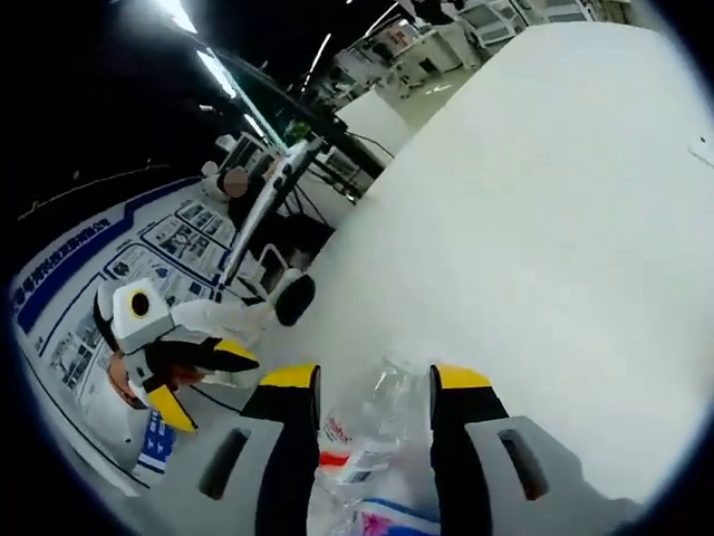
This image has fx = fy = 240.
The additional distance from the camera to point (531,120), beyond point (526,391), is 9.7 cm.
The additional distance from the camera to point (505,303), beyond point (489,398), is 7.9 cm.
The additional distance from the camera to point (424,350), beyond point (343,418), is 4.9 cm.
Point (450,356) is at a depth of 15.9 cm.
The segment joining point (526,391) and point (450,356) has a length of 6.6 cm.
